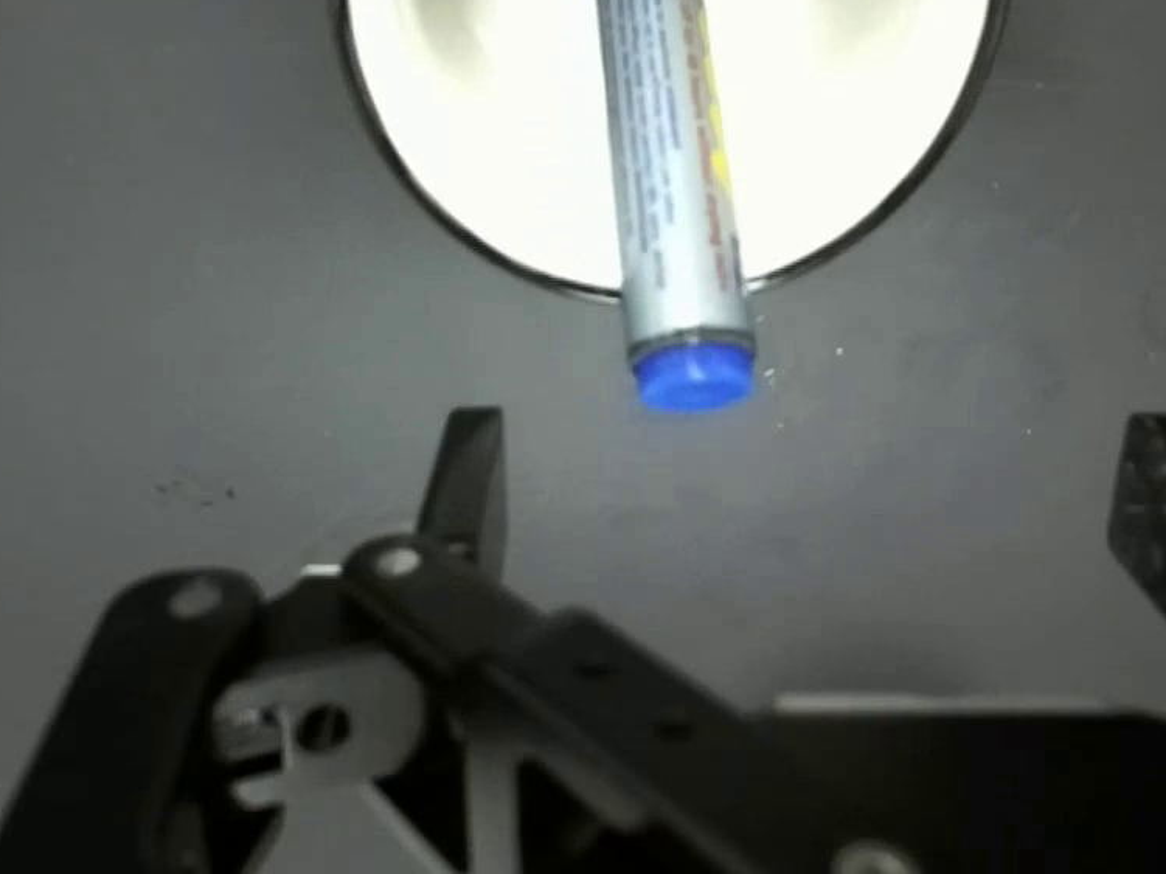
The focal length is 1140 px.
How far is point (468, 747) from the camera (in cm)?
9.6
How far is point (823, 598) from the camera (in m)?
0.325
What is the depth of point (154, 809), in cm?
8.2
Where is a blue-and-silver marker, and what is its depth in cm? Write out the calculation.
Pixel: (691, 340)
Opposite edges: (606, 87), (711, 75)
Span in the image = sqrt((711 - 606)**2 + (87 - 75)**2) = 106 px
Real span ~ 1.6 cm
Depth = focal length * real span / span in the image = 1140 * 1.6 / 106 = 17.2 cm
